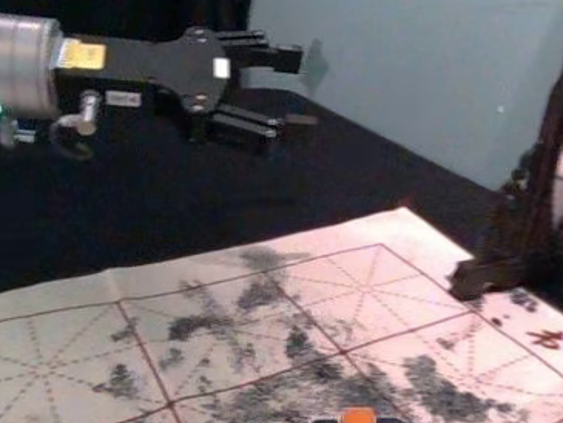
Question: Can you tell how far pixel x=307, y=125 is from the camera (inches)? Roughly is fine.
Answer: 14

Question: Find the depth of pixel x=144, y=213. I need it in inches. Roughly is fine.
Answer: 19

Question: Between pixel x=65, y=179 and pixel x=307, y=125, what's the distance (inches)? Roughly is fine.
Answer: 11

Question: I'd like the distance from the camera to pixel x=406, y=374. I need it in inches. Roughly is fine.
Answer: 13

Question: Depth estimate for pixel x=451, y=270, please. I need it in inches. Roughly is fine.
Answer: 17

Question: Which is nearer to us in this shot, pixel x=407, y=235 or pixel x=505, y=414?
Answer: pixel x=505, y=414

Question: Find the depth of pixel x=65, y=179. I need it in inches. Roughly is fine.
Answer: 21

Question: how far is pixel x=406, y=374 from pixel x=451, y=270 in real life
I need it in inches. Roughly is fine.
Answer: 5

